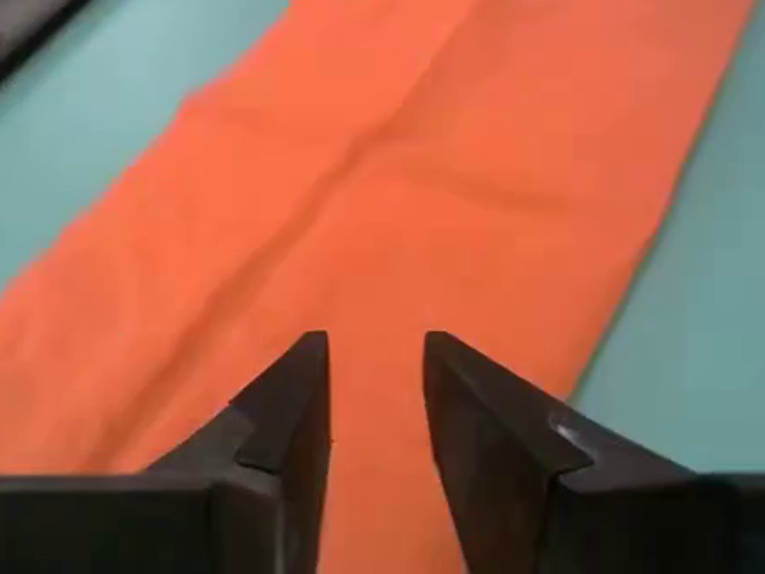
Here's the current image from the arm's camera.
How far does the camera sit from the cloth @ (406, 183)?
262 millimetres

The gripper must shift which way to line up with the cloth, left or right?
right

